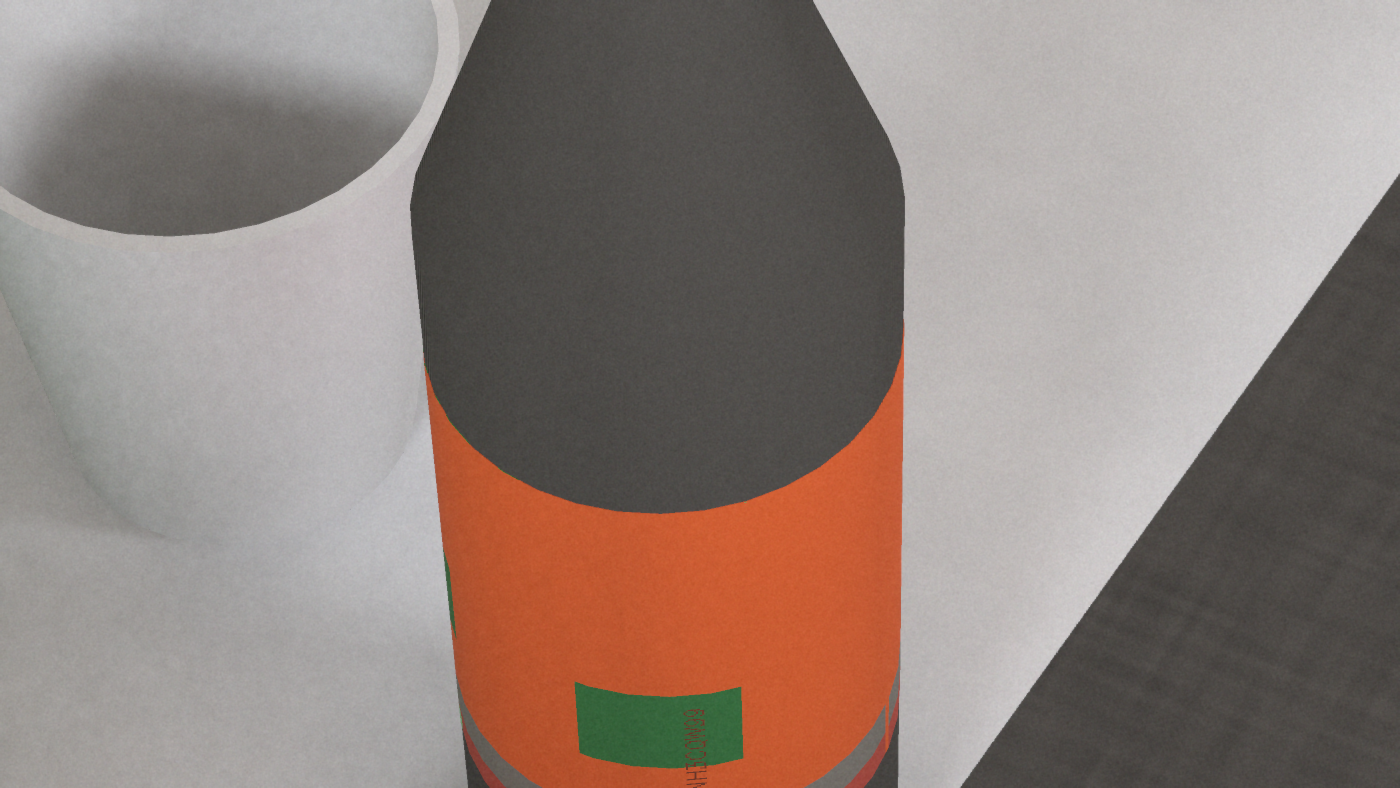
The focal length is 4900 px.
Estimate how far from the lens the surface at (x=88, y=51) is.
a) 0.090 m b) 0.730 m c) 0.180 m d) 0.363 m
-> b
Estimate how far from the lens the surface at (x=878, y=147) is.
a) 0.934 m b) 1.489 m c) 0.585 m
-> c
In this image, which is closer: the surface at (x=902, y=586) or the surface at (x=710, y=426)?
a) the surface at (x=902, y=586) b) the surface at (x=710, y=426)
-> b
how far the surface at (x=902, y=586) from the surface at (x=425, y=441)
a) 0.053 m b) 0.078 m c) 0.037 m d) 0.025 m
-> b
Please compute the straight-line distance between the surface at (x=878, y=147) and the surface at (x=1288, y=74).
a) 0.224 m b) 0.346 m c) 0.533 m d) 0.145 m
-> a
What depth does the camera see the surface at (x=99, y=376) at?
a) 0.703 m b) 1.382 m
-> a
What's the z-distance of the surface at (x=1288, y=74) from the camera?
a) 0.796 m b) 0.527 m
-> a
